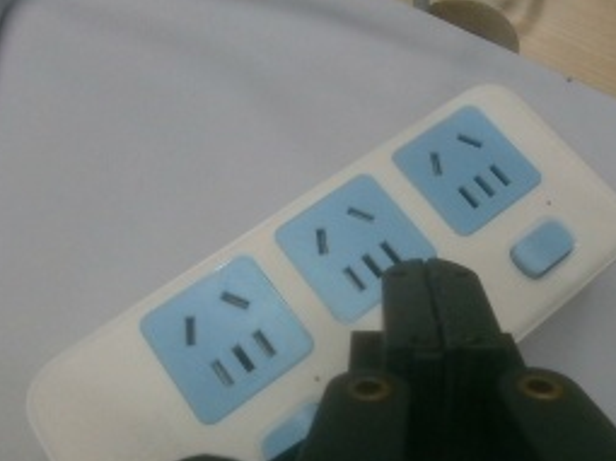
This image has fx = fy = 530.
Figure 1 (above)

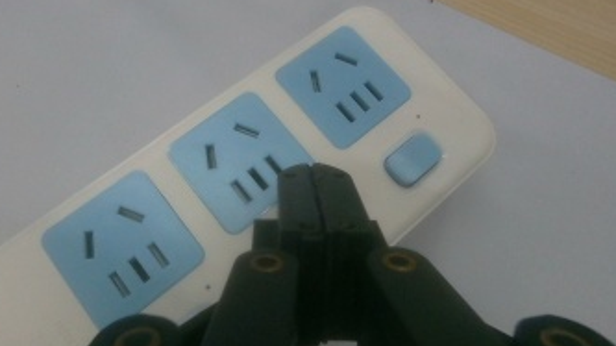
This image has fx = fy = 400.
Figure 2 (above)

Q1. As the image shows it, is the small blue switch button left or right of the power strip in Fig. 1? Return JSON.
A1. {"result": "right"}

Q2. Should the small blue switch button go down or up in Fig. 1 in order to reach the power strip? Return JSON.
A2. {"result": "down"}

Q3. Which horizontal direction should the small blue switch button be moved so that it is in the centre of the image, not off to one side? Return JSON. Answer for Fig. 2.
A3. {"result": "left"}

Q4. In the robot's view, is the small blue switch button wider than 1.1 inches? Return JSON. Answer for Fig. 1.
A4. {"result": false}

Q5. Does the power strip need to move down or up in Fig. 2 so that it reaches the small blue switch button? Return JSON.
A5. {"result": "down"}

